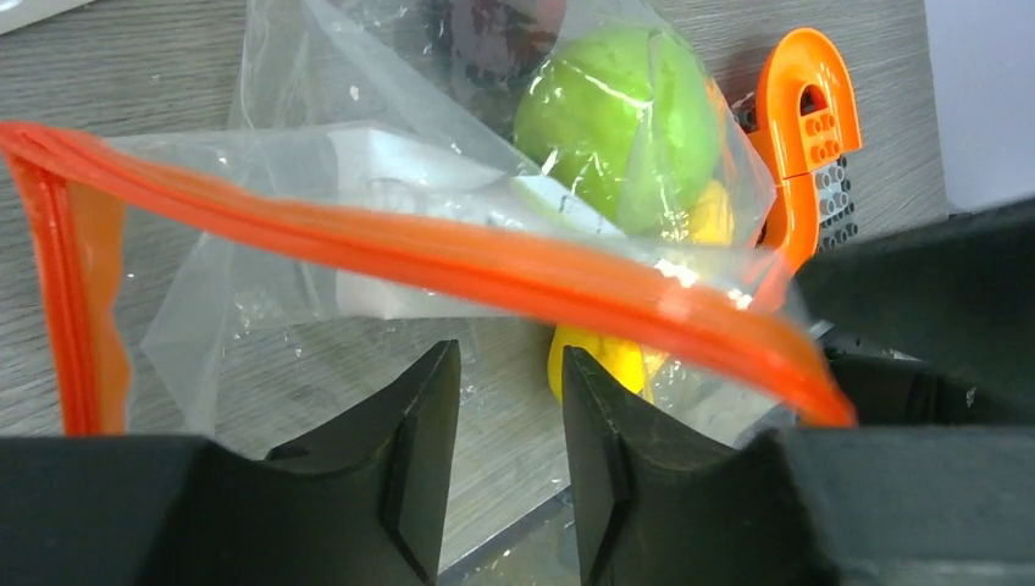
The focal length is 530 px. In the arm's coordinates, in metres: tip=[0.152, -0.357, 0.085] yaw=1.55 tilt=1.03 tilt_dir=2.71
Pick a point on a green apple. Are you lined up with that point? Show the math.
Green apple: pixel (615, 121)
Spot straight below the gripper: (410, 346)
Error right in the image ≈ 0.056 m
Error up in the image ≈ 0.083 m
Image right, in the arm's axes = (cos(yaw), sin(yaw)) = (cos(1.55), sin(1.55)) = (0.021, 1.000)
Image up, in the arm's axes = (-sin(yaw), cos(yaw)) = (-1.000, 0.021)
Move = error right × image right + error up × image up = 0.056 × (0.021, 1.000) + 0.083 × (-1.000, 0.021) = (-0.082, 0.058) m
New position = tip + move = (0.152, -0.357) + (-0.082, 0.058) = (0.070, -0.299) m
Length of the move = √((-0.082)² + 0.058²) = 0.100 m
Lined up (within 0.02 m)? 0.100 ≥ 0.02, so no
